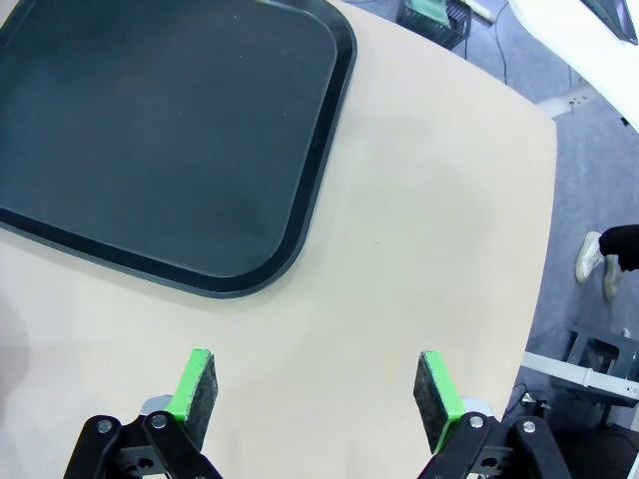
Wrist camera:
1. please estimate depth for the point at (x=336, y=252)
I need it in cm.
About 27.6 cm
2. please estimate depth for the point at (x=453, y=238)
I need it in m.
About 0.301 m
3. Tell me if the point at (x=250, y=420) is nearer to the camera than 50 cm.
Yes
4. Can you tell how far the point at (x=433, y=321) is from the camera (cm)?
About 29.5 cm
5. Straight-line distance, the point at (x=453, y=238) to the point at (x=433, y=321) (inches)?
About 3.0 in
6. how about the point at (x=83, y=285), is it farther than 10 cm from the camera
Yes
